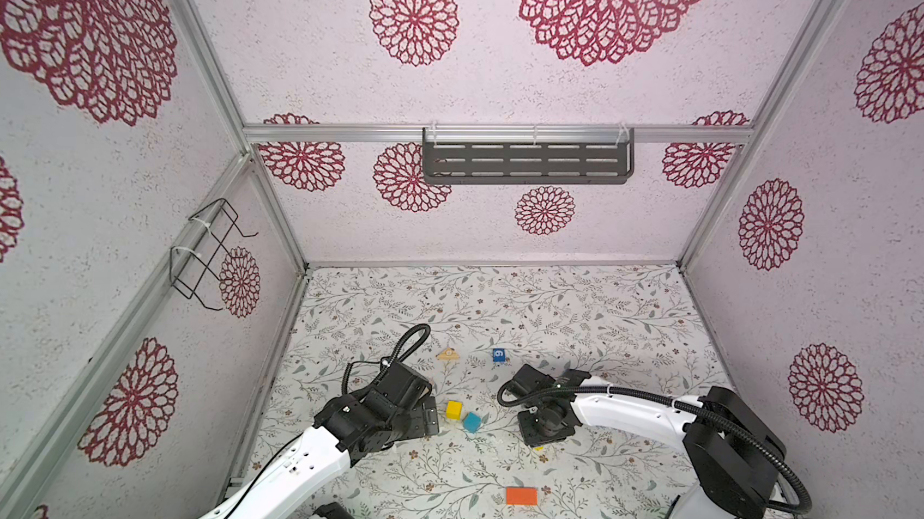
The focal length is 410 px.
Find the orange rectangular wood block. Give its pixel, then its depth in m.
(514, 495), 0.820 m
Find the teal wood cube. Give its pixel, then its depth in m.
(471, 422), 0.924 m
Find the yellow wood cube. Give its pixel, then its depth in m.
(454, 409), 0.913 m
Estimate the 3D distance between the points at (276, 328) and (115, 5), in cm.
74.6
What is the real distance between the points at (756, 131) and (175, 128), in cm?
122.4
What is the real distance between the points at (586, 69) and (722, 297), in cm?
70.5
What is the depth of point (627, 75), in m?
0.871
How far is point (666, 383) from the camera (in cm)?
98.6
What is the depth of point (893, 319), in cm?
66.4
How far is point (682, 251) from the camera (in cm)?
125.2
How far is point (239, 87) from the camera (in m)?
0.879
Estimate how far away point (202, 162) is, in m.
0.841
